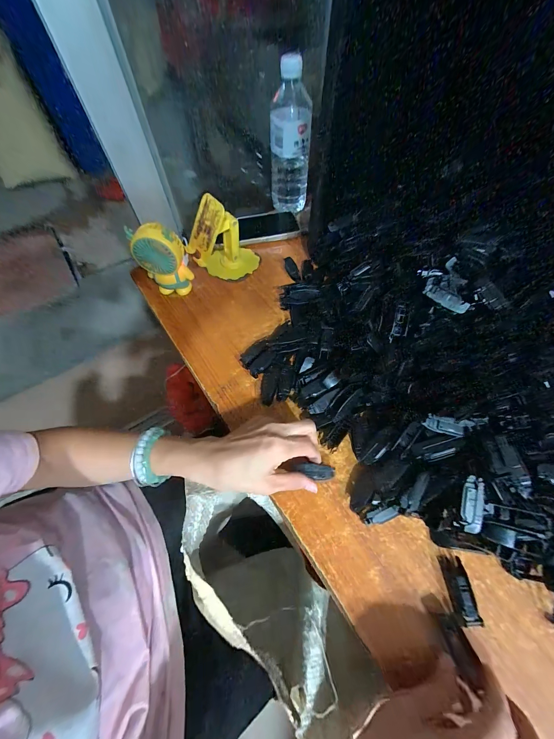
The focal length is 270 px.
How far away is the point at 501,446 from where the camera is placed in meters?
0.249

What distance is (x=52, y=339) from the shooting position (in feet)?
4.250

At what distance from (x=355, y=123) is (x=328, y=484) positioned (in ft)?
1.793

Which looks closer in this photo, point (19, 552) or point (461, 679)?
point (461, 679)

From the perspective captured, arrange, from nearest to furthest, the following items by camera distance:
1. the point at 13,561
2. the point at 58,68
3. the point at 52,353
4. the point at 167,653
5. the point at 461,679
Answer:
the point at 461,679 < the point at 13,561 < the point at 167,653 < the point at 58,68 < the point at 52,353

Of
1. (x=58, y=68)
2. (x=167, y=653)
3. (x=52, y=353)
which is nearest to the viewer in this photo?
(x=167, y=653)

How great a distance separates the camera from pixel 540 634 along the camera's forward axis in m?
0.231

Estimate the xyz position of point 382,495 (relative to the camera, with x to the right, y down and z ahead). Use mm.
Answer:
(109, 130, 274)

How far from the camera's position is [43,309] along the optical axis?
1307 millimetres

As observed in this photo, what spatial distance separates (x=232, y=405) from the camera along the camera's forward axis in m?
0.340

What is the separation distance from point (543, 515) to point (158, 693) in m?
0.416

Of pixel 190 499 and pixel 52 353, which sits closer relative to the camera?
pixel 190 499

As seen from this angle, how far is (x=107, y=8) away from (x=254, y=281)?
1.057ft

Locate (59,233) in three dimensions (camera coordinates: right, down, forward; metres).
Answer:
(-1.245, -0.777, 1.518)

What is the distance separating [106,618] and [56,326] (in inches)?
57.41

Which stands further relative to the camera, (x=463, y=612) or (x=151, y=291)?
(x=151, y=291)

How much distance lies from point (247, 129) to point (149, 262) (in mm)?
299

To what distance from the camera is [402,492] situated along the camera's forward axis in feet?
0.884

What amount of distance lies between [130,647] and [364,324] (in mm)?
432

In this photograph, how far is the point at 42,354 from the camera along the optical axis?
4.167 feet

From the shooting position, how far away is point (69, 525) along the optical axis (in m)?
0.310

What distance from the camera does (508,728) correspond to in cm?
17.2

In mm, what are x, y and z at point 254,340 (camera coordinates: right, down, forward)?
(-33, -43, 391)
